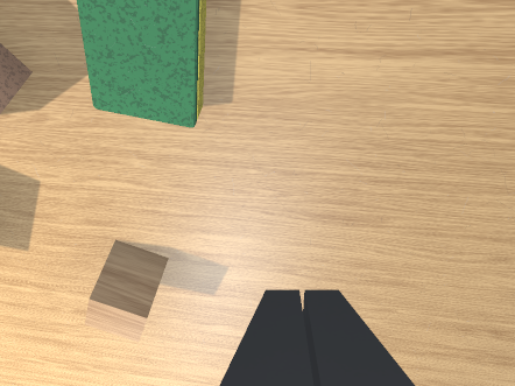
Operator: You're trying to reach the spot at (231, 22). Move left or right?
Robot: Left
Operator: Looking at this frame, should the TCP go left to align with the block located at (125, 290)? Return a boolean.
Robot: True
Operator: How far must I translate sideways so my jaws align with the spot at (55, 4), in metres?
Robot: 0.134 m to the left
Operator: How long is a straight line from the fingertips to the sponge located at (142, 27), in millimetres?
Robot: 258 mm
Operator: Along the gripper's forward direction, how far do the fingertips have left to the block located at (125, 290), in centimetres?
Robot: 31.4 cm
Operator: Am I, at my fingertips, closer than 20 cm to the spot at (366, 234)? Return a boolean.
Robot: False
